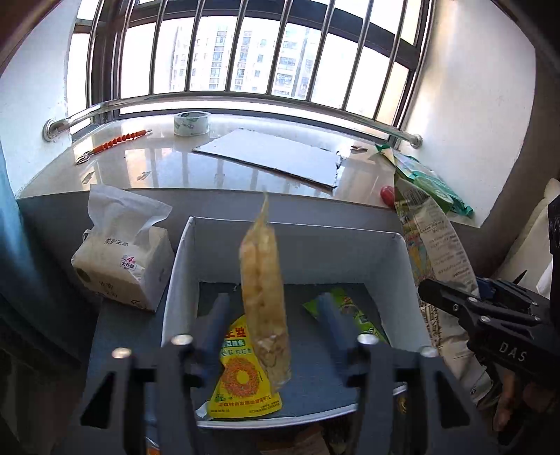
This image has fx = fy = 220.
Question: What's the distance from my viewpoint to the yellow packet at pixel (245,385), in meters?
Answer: 0.194 m

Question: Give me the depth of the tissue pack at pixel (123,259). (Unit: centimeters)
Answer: 21.0 cm

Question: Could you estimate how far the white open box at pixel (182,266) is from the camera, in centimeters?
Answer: 19.6 cm

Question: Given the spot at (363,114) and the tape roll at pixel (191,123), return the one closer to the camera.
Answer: The tape roll at pixel (191,123)

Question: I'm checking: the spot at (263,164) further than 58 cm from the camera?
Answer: Nope

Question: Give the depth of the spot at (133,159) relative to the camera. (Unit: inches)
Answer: 12.7 in

